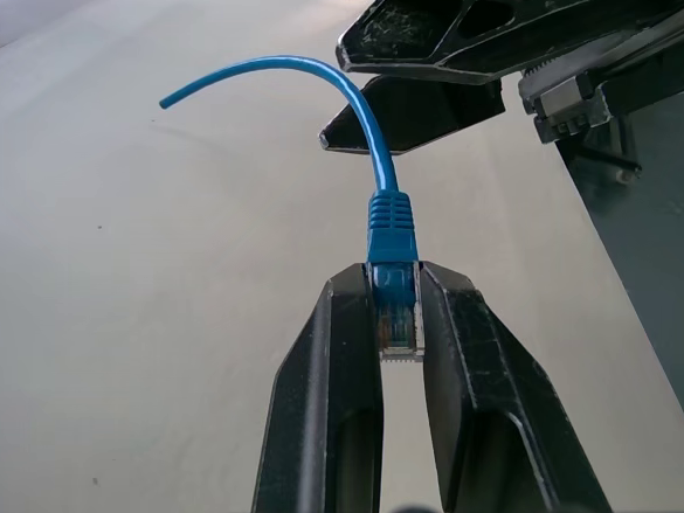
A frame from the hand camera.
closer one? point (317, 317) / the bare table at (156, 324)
Point (317, 317).
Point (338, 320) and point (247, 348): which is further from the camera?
Point (247, 348).
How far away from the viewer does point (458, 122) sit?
13.9 cm.
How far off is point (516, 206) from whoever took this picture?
26.3 cm.
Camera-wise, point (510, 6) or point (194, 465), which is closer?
Point (510, 6).
